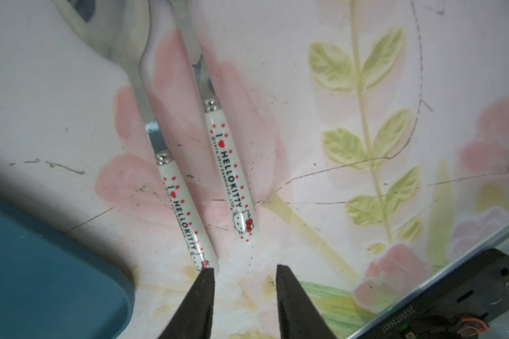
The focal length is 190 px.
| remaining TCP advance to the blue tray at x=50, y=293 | 0.018 meters. |
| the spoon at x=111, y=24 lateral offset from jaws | Left: 0.062 meters. |
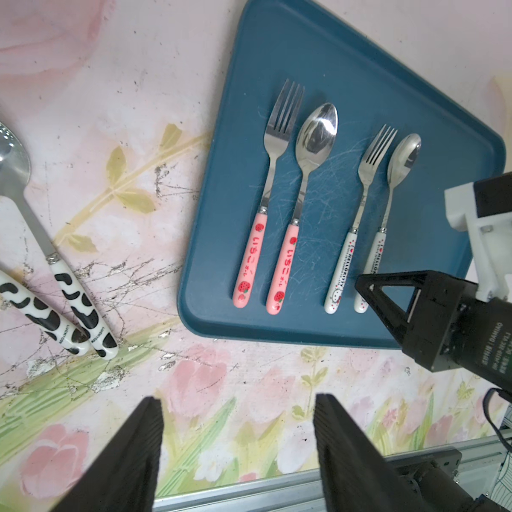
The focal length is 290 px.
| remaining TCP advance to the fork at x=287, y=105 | 0.201 meters. |
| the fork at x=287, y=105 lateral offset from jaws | Right: 0.040 meters. |
